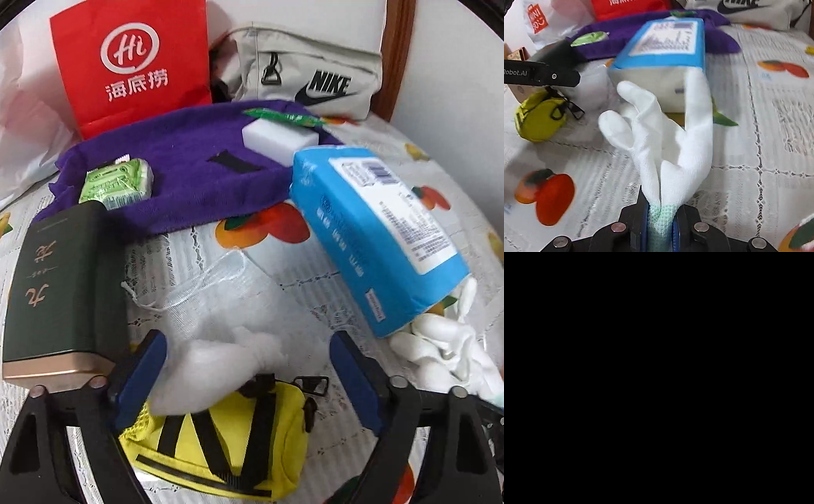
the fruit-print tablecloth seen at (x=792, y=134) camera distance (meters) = 0.14
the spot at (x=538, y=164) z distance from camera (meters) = 0.17
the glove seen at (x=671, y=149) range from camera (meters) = 0.12
